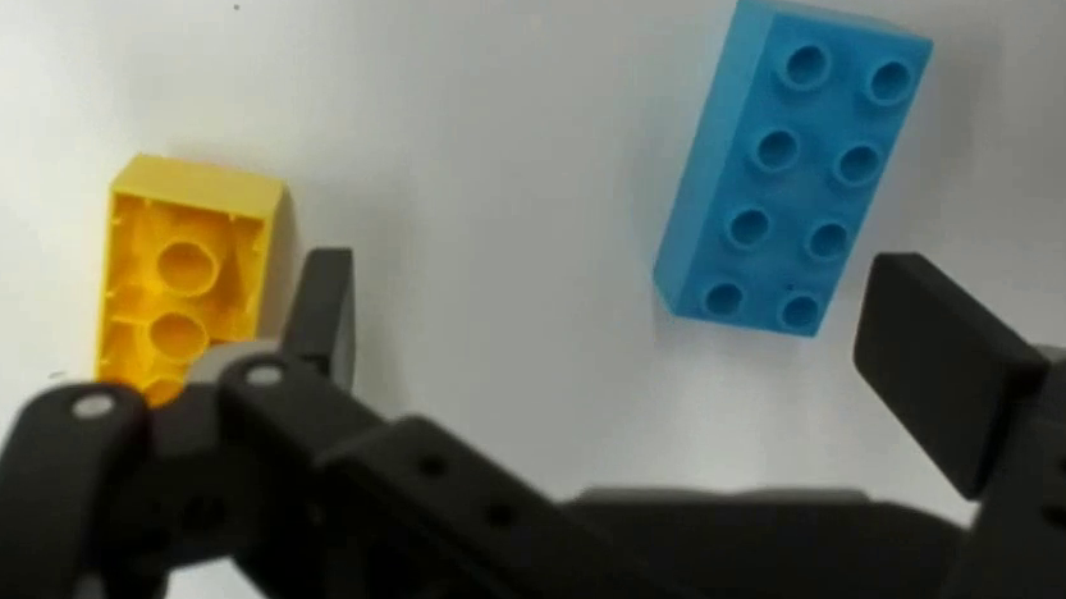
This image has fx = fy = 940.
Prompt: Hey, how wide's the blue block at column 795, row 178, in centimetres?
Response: 3.4

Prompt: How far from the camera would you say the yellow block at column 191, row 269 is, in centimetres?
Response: 19.0

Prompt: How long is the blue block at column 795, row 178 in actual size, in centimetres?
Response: 6.1

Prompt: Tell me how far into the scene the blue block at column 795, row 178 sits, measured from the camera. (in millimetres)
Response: 177

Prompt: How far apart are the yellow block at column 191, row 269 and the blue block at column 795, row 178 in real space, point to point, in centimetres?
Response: 11.9

